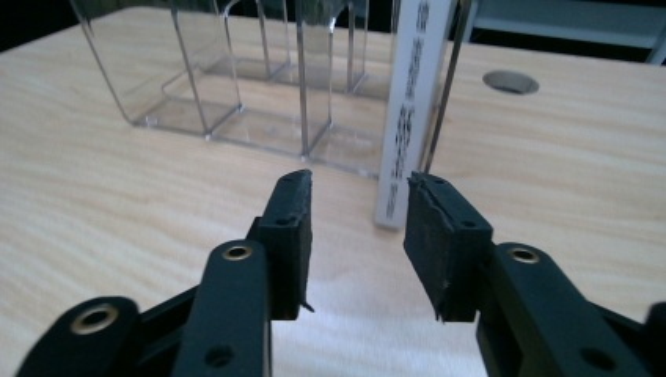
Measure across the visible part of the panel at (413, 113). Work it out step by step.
True span ≈ 1.8 cm
Edge pixels: (387, 109), (428, 116)
Span in pixels = √((428 - 387)² + (116 - 109)²) = 42 px
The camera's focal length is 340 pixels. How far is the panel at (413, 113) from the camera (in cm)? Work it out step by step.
Depth = focal length · true span / span in pixels = 340 · 1.8 / 42 = 14.6 cm
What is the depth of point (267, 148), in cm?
24.7
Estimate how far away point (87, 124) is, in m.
0.28
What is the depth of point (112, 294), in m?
0.17
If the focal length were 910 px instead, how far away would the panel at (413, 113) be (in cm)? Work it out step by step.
Depth = focal length · true span / span in pixels = 910 · 1.8 / 42 = 39.0 cm
